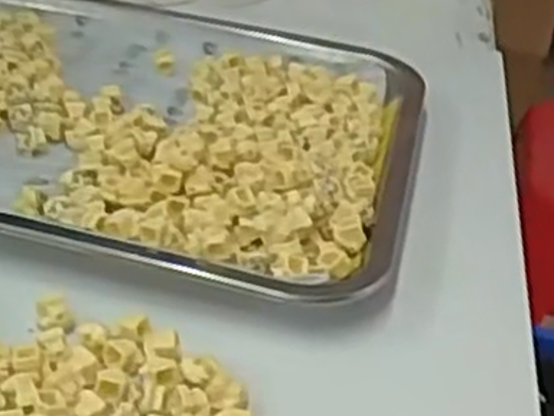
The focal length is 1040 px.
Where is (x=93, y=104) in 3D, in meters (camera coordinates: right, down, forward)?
(-0.099, -0.056, 0.556)

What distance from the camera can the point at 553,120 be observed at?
1.320 meters

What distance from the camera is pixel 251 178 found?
0.500 metres

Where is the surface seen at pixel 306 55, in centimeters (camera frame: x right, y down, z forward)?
(1.7, -9.3, 65.0)

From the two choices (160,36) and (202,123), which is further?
(160,36)

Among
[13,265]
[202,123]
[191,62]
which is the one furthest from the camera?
[191,62]

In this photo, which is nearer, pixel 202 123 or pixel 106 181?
pixel 106 181

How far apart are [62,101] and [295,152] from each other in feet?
0.415

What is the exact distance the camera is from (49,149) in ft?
1.760

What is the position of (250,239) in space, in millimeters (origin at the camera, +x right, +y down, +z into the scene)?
(-12, 14, 474)

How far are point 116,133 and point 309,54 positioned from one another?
16.6cm

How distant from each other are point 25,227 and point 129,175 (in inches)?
2.62

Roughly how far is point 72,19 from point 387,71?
0.653ft

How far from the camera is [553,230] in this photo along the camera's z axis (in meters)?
1.196

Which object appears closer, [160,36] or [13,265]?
[13,265]

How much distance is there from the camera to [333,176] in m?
0.522

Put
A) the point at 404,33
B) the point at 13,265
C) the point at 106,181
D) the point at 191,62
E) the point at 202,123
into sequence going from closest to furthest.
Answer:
the point at 13,265
the point at 106,181
the point at 202,123
the point at 191,62
the point at 404,33

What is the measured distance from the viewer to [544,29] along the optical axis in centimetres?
231.8

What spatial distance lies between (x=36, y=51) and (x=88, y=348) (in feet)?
0.833

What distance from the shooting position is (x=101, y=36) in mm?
654

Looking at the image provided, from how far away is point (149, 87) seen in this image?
60.3cm

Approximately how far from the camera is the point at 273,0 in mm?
784

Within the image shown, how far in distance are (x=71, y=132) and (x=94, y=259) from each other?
0.117 m
